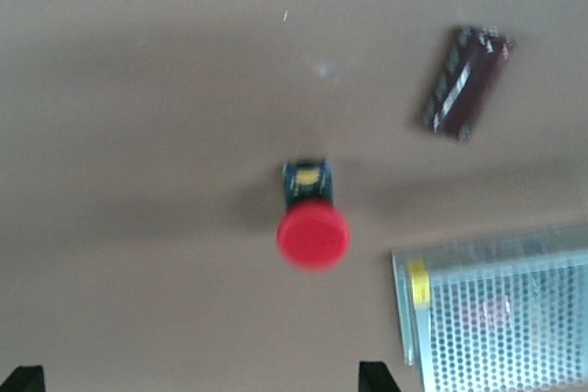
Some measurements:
**Width of the red button greater than 0.051 m? Answer yes or no.**
no

**Guess how far the red button is from the lens. Measure in metres. Answer in a sentence.**
The depth is 0.29 m.

